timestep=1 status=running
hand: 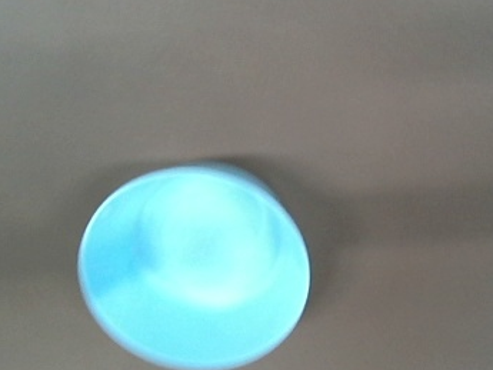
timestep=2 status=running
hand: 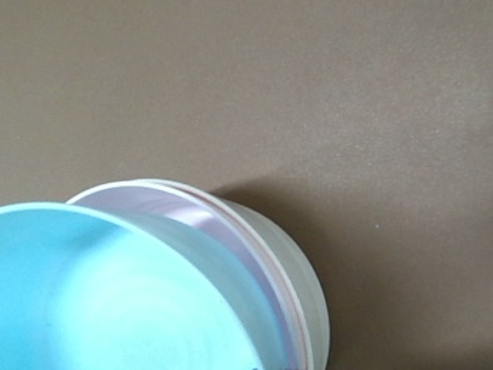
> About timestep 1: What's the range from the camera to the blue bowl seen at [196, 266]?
341 mm.
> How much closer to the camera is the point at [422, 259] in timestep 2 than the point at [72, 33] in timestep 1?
102 mm.
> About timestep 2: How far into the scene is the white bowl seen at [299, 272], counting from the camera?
195 mm.
